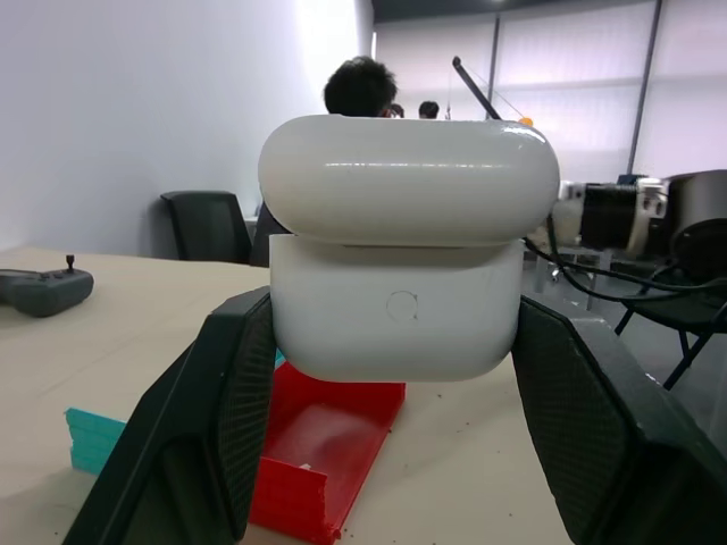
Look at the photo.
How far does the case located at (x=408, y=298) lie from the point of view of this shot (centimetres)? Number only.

8.6

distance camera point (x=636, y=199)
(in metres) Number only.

0.342

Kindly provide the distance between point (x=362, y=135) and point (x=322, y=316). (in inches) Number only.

1.4

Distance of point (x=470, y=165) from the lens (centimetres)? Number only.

7.5

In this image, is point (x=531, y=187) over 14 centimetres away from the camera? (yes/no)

No

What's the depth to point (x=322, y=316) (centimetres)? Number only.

8.7

